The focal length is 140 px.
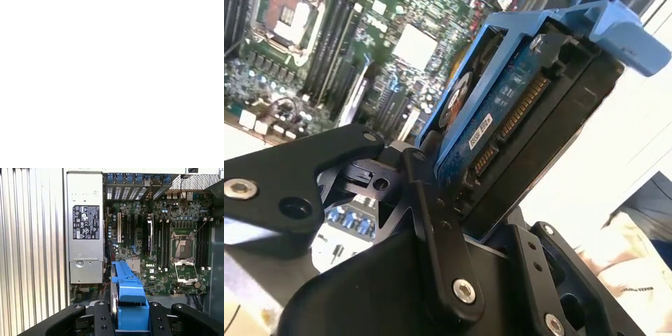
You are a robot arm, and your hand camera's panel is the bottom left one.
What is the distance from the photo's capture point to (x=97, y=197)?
0.258 m

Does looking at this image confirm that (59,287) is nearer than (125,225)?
No

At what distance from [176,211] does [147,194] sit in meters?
0.118

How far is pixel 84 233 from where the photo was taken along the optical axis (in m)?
0.262

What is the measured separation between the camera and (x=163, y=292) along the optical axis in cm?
42.9

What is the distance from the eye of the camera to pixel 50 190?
1.354 feet

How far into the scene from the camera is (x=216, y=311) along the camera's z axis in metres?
0.410

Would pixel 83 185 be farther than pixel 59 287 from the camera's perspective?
No

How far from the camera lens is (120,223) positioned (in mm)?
392

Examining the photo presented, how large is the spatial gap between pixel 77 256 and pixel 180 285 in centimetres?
33.4

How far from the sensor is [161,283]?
426 millimetres

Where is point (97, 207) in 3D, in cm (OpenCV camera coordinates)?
(-2.7, -8.8, 26.0)

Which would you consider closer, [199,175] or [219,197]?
[199,175]

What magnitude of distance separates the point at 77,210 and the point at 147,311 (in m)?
0.219

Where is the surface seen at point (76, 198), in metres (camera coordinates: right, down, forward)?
(-0.066, -0.103, 0.256)

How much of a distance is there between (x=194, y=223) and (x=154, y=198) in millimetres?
148

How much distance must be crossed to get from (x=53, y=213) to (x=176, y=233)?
1.231 feet

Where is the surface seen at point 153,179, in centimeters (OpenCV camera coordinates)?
(8.9, -15.9, 29.4)

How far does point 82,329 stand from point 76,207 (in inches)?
8.46

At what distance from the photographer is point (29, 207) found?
0.414 metres

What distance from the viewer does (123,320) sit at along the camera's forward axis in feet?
0.331

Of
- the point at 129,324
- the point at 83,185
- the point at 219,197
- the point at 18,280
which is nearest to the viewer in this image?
the point at 129,324

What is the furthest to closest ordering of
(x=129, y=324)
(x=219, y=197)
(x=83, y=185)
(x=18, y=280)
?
(x=18, y=280)
(x=219, y=197)
(x=83, y=185)
(x=129, y=324)
